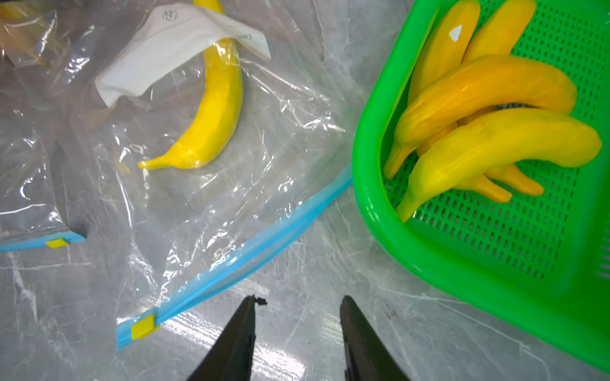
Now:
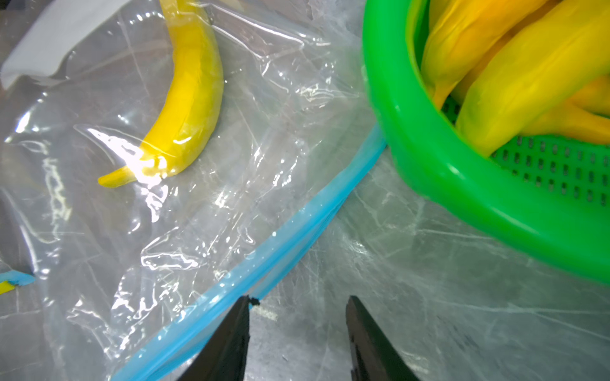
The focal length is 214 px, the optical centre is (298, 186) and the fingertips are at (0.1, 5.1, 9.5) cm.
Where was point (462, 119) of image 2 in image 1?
[412, 176]
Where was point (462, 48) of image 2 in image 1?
[420, 130]
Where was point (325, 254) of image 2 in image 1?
[310, 248]
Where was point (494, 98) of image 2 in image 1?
[429, 172]
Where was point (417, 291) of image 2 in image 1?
[368, 280]
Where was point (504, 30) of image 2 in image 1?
[447, 123]
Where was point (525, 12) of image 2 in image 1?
[461, 116]
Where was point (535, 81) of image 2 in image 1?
[450, 170]
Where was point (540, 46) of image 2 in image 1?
[458, 148]
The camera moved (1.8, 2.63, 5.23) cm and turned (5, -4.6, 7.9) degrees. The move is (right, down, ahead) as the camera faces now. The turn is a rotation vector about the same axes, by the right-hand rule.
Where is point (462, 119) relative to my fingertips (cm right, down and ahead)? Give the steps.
Same point in image 1: (412, 176)
Lens distortion: small
Without the rotation = (412, 176) rotated by (-5, 4.6, -7.9) degrees = (433, 177)
Parallax in y = 177 - 119 = 58 px
Pixels from centre = 177 - 186 = -9 px
Depth = (focal length * move down - pixels from centre * move ahead) / parallax = (214 * 2.63 - (-9) * 5.23) / 58 = (562.82 - (-47.07)) / 58 = 609.89 / 58 = 10.5 cm
Right of the camera: about 8.1 cm
Down from the camera: about -3.0 cm
Offset = (right, down, depth) - fingertips = (8.1, -3.0, 10.5) - (0.1, 5.1, 9.5) = (8.0, -8.1, 1.0) cm
Between the fingers? no
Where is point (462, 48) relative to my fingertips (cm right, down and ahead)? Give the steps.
Same point in image 1: (420, 130)
Lens distortion: small
Without the rotation = (420, 130) rotated by (-5, 4.6, -7.9) degrees = (433, 130)
Parallax in y = 130 - 48 = 82 px
Pixels from centre = 130 - 186 = -56 px
Depth = (focal length * move down - pixels from centre * move ahead) / parallax = (214 * 2.63 - (-56) * 5.23) / 82 = (562.82 - (-292.88)) / 82 = 855.7 / 82 = 10.4 cm
Right of the camera: about 8.0 cm
Down from the camera: about -6.3 cm
Offset = (right, down, depth) - fingertips = (8.0, -6.3, 10.4) - (0.1, 5.1, 9.5) = (7.9, -11.4, 0.9) cm
Between the fingers? no
